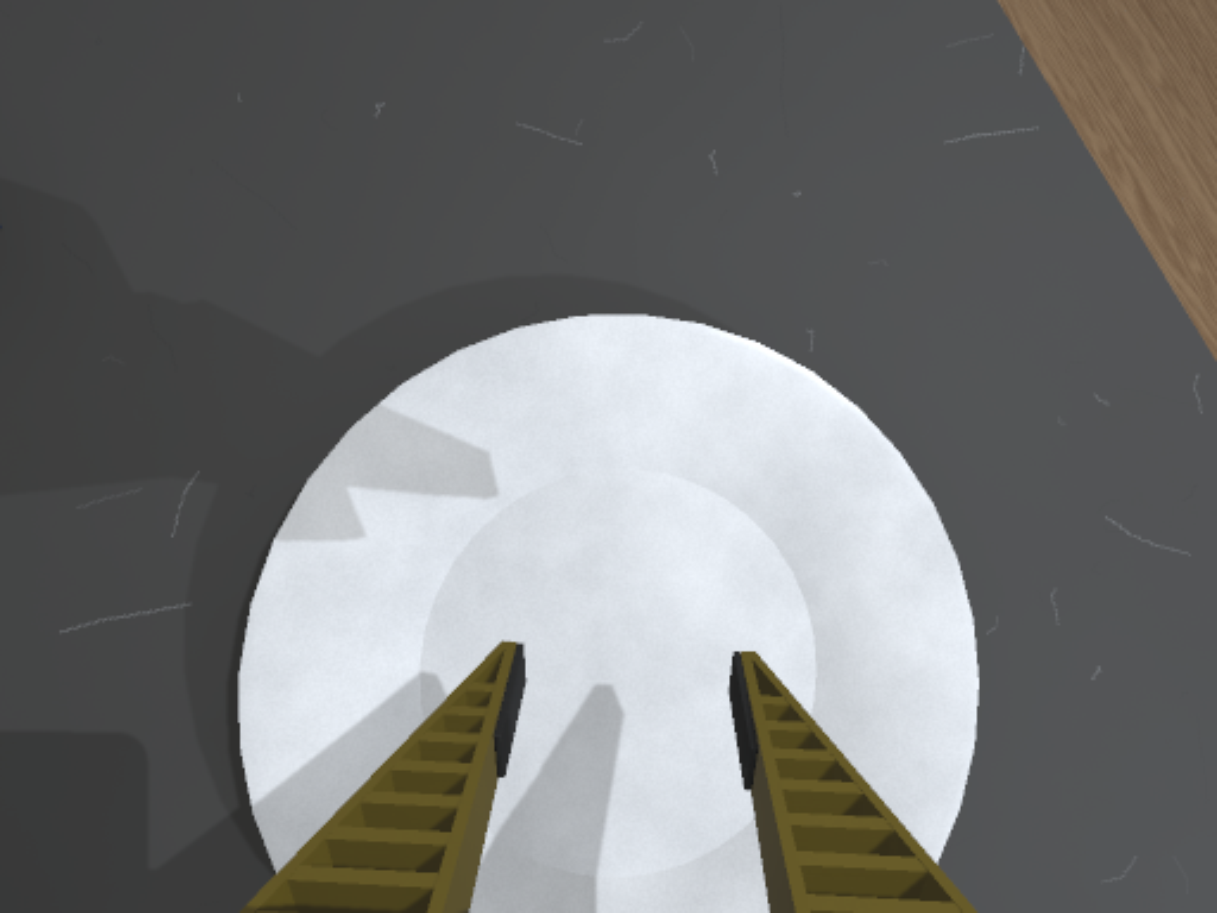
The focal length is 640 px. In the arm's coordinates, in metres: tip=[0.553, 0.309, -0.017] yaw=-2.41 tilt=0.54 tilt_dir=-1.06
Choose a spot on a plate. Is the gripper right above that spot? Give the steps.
Plate: at (621, 605)
Going straight down, the gripper lands at: (608, 628)
Error right in the image ≈ 0.004 m
Error up in the image ≈ 0.007 m
Image right, in the arm's axes = (cos(yaw), sin(yaw)) = (cos(-2.41), sin(-2.41)) = (-0.744, -0.668)
Image up, in the arm's axes = (-sin(yaw), cos(yaw)) = (0.668, -0.744)
Move = error right * image right + error up * image up = 0.004 * (-0.744, -0.668) + 0.007 * (0.668, -0.744) = (0.002, -0.008) m
Target = tip + move = (0.553, 0.309) + (0.002, -0.008) = (0.555, 0.301) m
Distance to move = sqrt(0.002^2 + (-0.008)^2) = 0.008 m
Lined up (within 0.02 m)? 0.008 < 0.02, so yes
